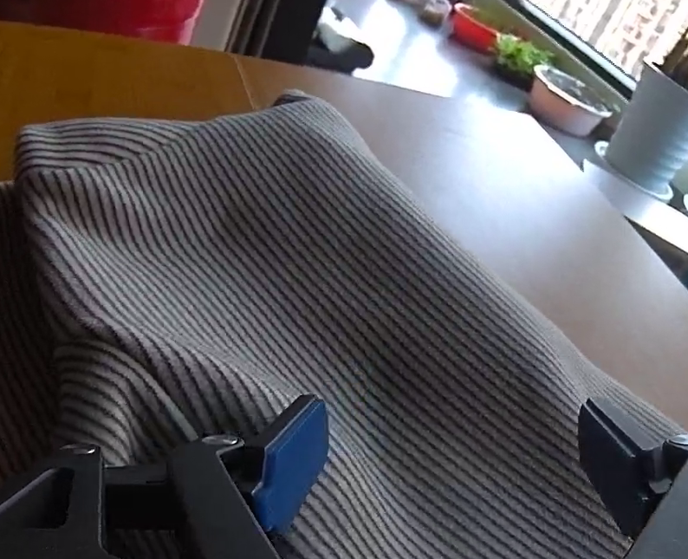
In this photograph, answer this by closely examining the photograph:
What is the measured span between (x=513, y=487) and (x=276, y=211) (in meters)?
0.121

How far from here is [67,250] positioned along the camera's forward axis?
0.585ft

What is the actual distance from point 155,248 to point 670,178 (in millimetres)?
2068

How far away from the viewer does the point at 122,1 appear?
528 mm

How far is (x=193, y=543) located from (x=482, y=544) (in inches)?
4.09

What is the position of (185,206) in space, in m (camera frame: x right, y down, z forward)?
(-0.055, -0.024, 0.218)

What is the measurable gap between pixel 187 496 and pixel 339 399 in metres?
0.099

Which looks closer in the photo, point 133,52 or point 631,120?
point 133,52

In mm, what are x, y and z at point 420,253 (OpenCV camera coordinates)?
(25, -9, 213)

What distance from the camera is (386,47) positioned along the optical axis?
7.580 ft

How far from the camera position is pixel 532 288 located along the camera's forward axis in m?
0.332

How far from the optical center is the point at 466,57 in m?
2.553

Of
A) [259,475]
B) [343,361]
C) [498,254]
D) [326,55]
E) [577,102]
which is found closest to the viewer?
[259,475]

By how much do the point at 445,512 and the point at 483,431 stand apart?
29mm

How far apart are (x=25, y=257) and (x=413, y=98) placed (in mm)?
354

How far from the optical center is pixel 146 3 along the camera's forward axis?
0.547 m

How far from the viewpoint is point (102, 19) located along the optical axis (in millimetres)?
526

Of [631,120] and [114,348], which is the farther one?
[631,120]

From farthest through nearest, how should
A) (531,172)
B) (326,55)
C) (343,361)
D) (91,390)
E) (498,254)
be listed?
(326,55)
(531,172)
(498,254)
(343,361)
(91,390)

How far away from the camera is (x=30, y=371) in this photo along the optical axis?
0.557 feet

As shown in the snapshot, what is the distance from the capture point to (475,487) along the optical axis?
0.548 feet

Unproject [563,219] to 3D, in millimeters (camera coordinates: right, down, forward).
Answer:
(145, -40, 413)
